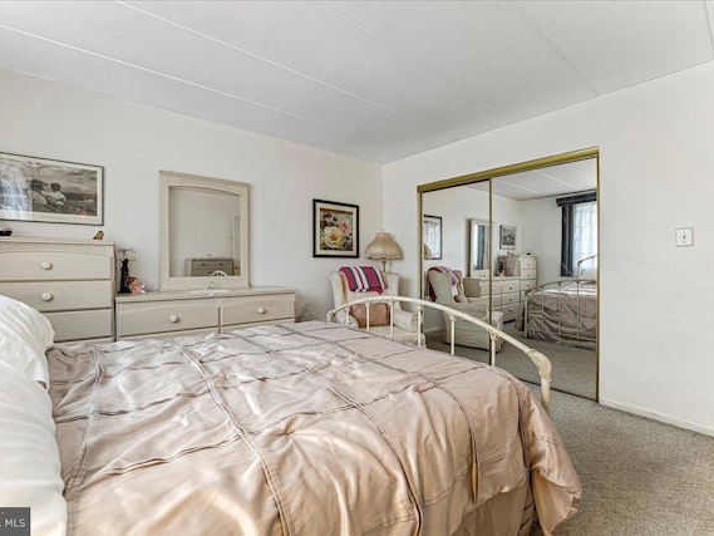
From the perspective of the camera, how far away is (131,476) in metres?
0.68

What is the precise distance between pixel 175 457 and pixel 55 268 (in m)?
2.18

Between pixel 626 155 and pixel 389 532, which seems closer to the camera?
pixel 389 532

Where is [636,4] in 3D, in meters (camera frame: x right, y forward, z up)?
(1.42, 1.83, 1.35)

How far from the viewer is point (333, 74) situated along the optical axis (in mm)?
2440

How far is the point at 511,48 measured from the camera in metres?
2.19

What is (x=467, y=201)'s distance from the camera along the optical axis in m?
3.81

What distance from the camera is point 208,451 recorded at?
78 centimetres

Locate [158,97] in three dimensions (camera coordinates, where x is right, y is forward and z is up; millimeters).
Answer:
(-1593, 2734, 1367)

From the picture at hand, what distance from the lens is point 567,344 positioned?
3.15 metres

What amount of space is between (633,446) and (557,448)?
1421 mm

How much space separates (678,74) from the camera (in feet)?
8.10

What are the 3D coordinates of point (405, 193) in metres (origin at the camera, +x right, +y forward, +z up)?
(0.61, 4.45, 0.94)

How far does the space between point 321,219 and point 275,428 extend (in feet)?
11.0

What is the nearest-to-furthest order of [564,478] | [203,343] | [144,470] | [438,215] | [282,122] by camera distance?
[144,470]
[564,478]
[203,343]
[282,122]
[438,215]

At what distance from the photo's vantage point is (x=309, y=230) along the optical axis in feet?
13.0

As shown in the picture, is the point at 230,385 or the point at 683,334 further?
the point at 683,334

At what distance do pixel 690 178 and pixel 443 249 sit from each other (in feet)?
6.96

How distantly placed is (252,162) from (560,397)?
352cm

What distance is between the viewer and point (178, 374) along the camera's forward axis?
4.31 feet

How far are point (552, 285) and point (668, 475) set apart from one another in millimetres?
1686

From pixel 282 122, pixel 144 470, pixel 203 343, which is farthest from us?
pixel 282 122

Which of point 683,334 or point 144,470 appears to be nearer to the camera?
point 144,470
